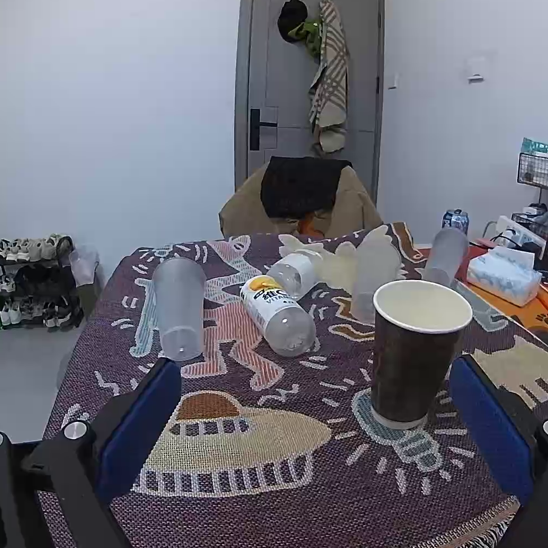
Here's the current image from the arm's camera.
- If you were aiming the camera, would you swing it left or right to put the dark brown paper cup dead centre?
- right
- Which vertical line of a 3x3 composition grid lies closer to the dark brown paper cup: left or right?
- right
